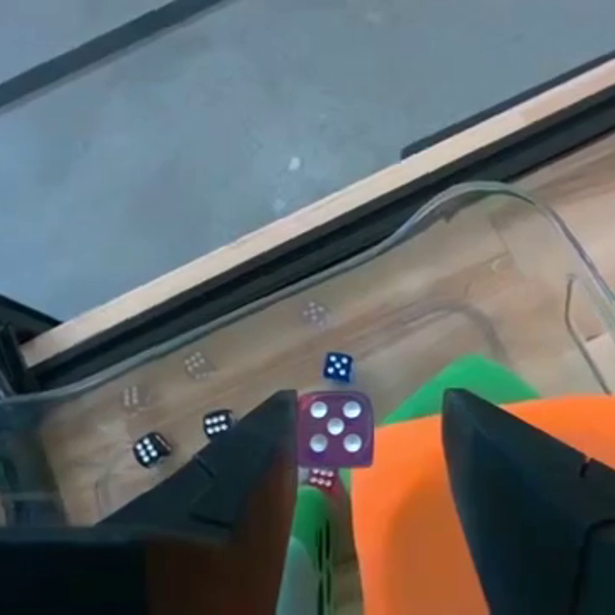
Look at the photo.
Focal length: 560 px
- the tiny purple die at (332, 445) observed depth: 109 millimetres
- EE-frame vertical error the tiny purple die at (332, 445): 6 millimetres down
